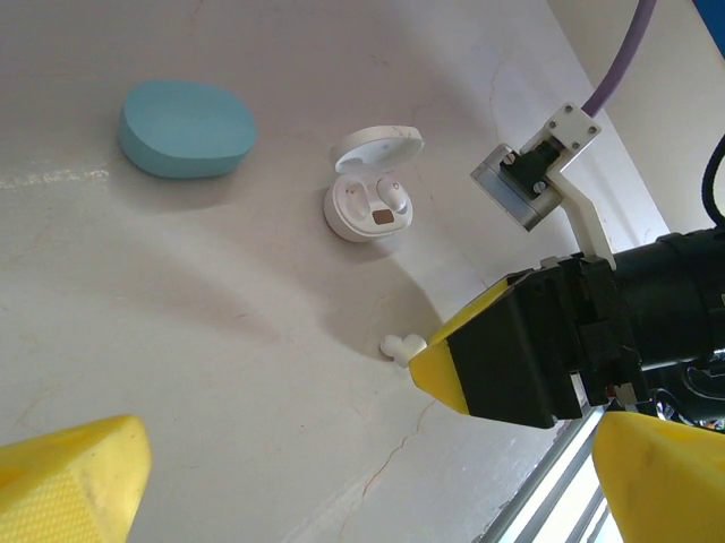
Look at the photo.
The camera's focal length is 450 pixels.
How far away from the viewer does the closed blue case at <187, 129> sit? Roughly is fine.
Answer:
8 inches.
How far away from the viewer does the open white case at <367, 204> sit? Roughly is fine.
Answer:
10 inches.
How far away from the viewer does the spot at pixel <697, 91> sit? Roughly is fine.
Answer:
23 inches.
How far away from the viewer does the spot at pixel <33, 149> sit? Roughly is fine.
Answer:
7 inches.
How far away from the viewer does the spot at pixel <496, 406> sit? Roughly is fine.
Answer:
8 inches.
